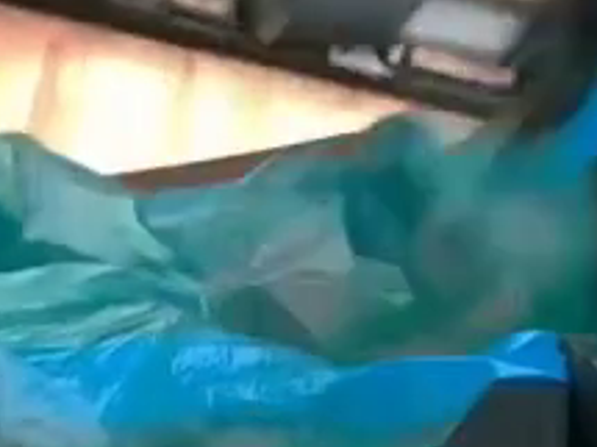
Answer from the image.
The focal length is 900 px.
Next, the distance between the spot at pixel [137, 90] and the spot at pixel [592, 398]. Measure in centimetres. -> 51 cm
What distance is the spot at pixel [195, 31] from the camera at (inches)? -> 23 in
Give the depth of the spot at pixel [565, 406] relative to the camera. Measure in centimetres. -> 8 cm
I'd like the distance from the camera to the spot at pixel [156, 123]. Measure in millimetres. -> 560 mm
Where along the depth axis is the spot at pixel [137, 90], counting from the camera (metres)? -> 0.57 m
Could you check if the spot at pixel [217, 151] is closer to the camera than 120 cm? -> yes
